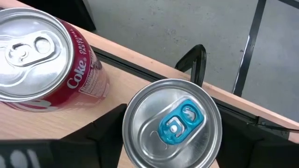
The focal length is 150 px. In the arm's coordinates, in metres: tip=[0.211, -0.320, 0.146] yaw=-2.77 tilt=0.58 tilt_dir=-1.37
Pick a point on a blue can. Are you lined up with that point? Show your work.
Blue can: at (173, 125)
Going straight down, the gripper lands at: (166, 110)
Gap right in the image ≈ -0.003 m
Gap up in the image ≈ -0.008 m
Image right, in the arm's axes = (cos(yaw), sin(yaw)) = (cos(-2.77), sin(-2.77)) = (-0.932, -0.363)
Image up, in the arm's axes = (-sin(yaw), cos(yaw)) = (0.363, -0.932)
Move = gap right × image right + gap up × image up = -0.003 × (-0.932, -0.363) + (-0.008) × (0.363, -0.932) = (0.000, 0.009) m
New position = tip + move = (0.211, -0.320) + (0.000, 0.009) = (0.211, -0.311) m
Distance to move = √(0.000² + 0.009²) = 0.009 m
Lined up (within 0.02 m)? 0.009 < 0.02, so yes
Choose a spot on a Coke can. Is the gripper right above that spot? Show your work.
Coke can: at (44, 60)
Going straight down, the gripper lands at: (166, 110)
Gap right in the image ≈ -0.074 m
Gap up in the image ≈ 0.027 m
Image right, in the arm's axes = (cos(yaw), sin(yaw)) = (cos(-2.77), sin(-2.77)) = (-0.932, -0.363)
Image up, in the arm's axes = (-sin(yaw), cos(yaw)) = (0.363, -0.932)
Move = gap right × image right + gap up × image up = -0.074 × (-0.932, -0.363) + 0.027 × (0.363, -0.932) = (0.079, 0.002) m
New position = tip + move = (0.211, -0.320) + (0.079, 0.002) = (0.290, -0.318) m
Distance to move = √(0.079² + 0.002²) = 0.079 m
Lined up (within 0.02 m)? 0.079 ≥ 0.02, so no
